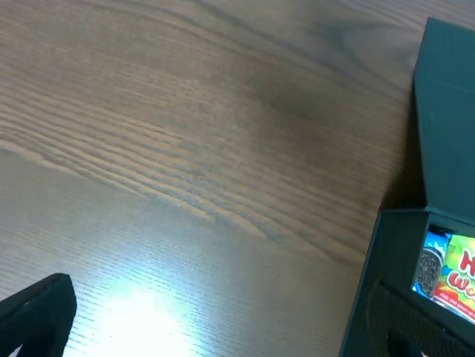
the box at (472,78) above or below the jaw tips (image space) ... above
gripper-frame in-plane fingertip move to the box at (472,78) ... 301 millimetres right, 13 millimetres up
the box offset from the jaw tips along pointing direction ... 321 millimetres
